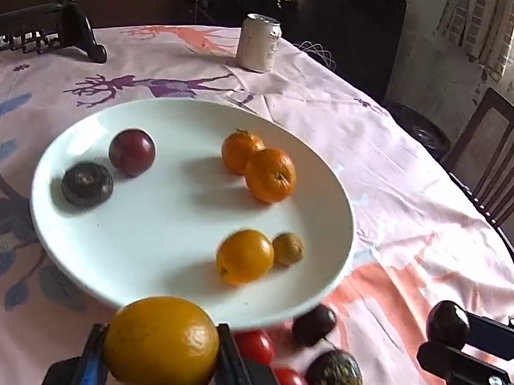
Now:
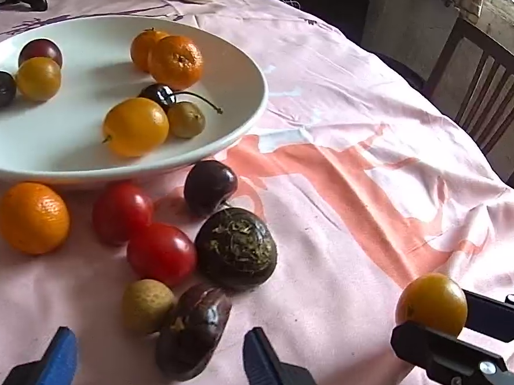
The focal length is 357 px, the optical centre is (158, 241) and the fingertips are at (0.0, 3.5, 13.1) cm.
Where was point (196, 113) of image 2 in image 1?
[299, 246]
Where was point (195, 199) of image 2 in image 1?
[302, 336]
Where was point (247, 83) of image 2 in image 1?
[339, 212]
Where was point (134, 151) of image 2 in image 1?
[244, 282]
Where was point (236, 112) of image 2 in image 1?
[328, 240]
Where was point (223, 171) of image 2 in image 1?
[328, 313]
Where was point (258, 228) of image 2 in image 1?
[353, 366]
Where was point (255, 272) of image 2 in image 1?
out of view
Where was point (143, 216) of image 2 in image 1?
[267, 357]
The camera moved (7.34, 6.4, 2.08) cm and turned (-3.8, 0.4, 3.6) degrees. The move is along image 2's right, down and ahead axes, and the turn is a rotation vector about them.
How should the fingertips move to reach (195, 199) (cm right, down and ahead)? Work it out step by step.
Same point in image 1: (302, 336)
Lens distortion: too large to triangulate
Depth by eye ~ 18.9 cm
Right of the camera = (x - centre x) * depth / focal length = (195 - 158) * 18.9 / 357 = 2.0 cm
Down from the camera = (y - centre y) * depth / focal length = (199 - 241) * 18.9 / 357 = -2.2 cm
From the fingertips = (right, down, depth) - fingertips = (2.0, -2.2, 18.9) - (0.0, 3.5, 13.1) = (2.0, -5.7, 5.8) cm
Between the fingers? no
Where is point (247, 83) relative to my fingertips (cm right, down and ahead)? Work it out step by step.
Same point in image 1: (339, 212)
Lens distortion: too large to triangulate
Depth by eye ~ 25.1 cm
Right of the camera ~ 6.9 cm
Down from the camera ~ -12.2 cm
From the fingertips = (right, down, depth) - fingertips = (6.9, -12.2, 25.1) - (0.0, 3.5, 13.1) = (6.9, -15.7, 12.0) cm
Between the fingers? no
